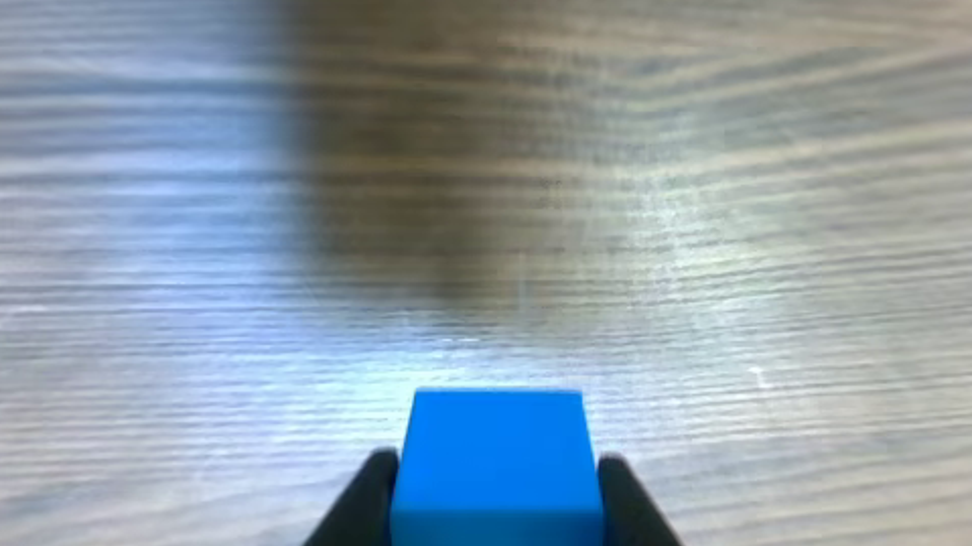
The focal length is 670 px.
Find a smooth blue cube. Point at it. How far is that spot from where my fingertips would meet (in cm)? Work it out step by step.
Where the fingertips would meet: pixel (496, 493), depth ≈ 9.9 cm
Smooth blue cube: pixel (494, 514), depth ≈ 7.8 cm
Ahead = object depth − fingertip depth = 7.8 − 9.9 = -2.1 cm
Right of the fingertips ≈ 0.0 cm
Down from the fingertips ≈ -0.4 cm
Total distance = √(ahead² + right² + down²) = √((-2.1)² + 0.0² + (-0.4)²) = 2.1 cm
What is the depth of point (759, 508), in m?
0.165
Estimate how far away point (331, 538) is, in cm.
7.3
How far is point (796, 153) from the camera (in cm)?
12.6
